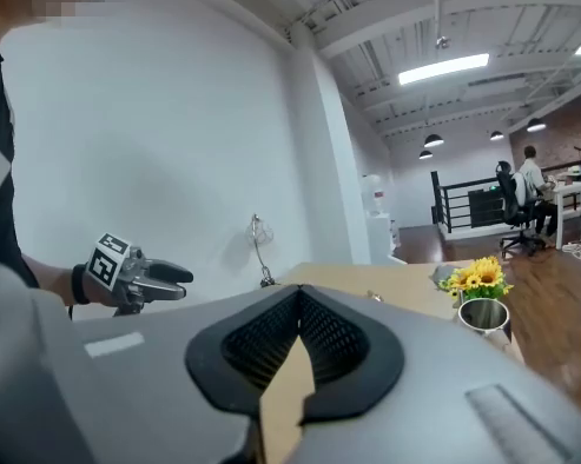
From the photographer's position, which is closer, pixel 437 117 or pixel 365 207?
pixel 365 207

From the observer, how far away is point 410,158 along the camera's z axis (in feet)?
14.202

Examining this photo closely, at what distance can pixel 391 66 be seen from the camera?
1698mm

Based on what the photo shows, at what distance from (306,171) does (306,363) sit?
124.0cm

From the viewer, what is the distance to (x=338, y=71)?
187.4 centimetres

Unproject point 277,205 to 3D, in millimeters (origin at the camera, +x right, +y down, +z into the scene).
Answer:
(-81, -161, 1082)

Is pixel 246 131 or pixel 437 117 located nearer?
pixel 246 131

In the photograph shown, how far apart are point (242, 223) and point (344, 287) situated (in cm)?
57.6

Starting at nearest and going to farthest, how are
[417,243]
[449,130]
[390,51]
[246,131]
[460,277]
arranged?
[460,277]
[246,131]
[390,51]
[417,243]
[449,130]

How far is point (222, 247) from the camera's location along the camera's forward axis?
0.786 metres

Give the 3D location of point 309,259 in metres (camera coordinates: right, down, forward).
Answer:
(0.139, 0.208, 1.327)

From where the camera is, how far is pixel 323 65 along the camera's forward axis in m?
1.244

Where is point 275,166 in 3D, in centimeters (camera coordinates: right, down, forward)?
(-10.1, -41.3, 107.5)

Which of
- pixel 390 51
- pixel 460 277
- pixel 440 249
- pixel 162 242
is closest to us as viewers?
pixel 460 277

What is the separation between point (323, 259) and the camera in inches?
57.10

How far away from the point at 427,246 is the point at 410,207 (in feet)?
8.356

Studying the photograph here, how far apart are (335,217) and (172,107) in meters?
1.207

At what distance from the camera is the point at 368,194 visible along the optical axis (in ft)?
5.957

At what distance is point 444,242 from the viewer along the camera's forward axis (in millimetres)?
2582

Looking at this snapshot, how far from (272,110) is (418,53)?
2.481 m

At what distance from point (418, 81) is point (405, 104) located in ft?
4.047

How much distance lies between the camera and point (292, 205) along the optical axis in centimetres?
120.4

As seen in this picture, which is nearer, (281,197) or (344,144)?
(281,197)
